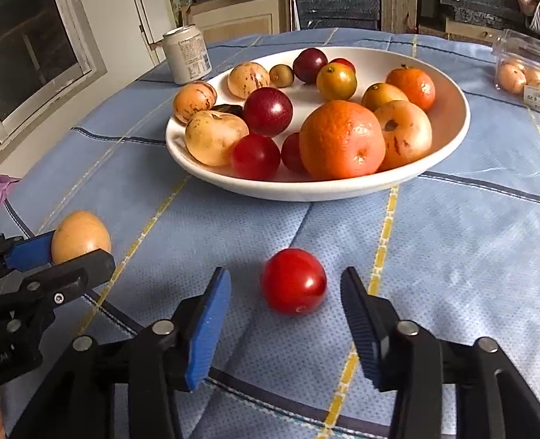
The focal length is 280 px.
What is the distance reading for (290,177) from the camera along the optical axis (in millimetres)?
180

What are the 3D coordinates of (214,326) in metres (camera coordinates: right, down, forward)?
(-0.020, 0.038, 0.093)

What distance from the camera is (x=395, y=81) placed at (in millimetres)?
193

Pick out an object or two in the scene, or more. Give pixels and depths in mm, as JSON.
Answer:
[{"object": "red tomato", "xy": [293, 281], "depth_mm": 119}, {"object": "drink can", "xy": [187, 54], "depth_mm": 357}, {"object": "white bowl", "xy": [445, 120], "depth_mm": 173}]

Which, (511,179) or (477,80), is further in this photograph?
(477,80)

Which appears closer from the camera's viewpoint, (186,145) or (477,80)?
(186,145)

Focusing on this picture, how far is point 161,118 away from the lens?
323 mm

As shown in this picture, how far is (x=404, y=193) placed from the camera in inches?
6.65

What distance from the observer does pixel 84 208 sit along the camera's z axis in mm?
235

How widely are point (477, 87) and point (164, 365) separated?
389 millimetres

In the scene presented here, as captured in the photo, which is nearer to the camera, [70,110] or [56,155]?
[56,155]

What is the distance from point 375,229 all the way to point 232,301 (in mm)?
91

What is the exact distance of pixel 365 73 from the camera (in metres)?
0.270

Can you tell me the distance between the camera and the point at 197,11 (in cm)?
117.1

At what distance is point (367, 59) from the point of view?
0.885 feet

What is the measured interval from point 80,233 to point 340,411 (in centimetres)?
15.5

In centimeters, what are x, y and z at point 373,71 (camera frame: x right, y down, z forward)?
(11.4, -16.4, 26.6)

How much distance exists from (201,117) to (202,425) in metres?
0.187
